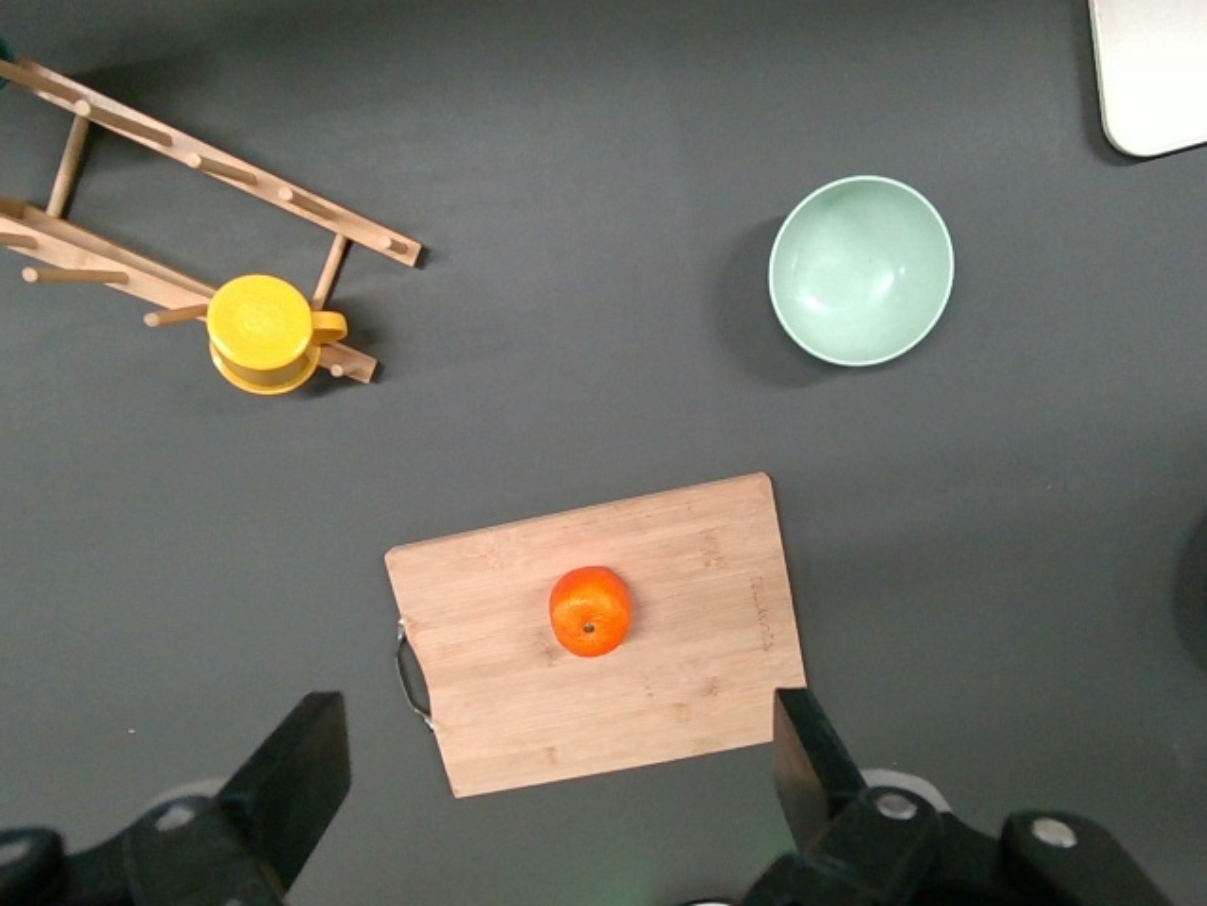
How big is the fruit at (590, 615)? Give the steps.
Real size ≈ 7.0 cm
Edge pixels: (590, 567), (590, 655)
Size in the image = 655 - 567 = 88 px
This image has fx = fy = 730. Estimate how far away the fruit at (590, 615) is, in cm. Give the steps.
Depth = focal length · real size / size in the image = 730 · 7.0 / 88 = 58.1 cm
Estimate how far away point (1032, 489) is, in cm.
61.1
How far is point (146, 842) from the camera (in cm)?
10.0
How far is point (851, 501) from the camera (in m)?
0.615
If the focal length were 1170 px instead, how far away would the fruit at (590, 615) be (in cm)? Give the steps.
Depth = focal length · real size / size in the image = 1170 · 7.0 / 88 = 93.1 cm
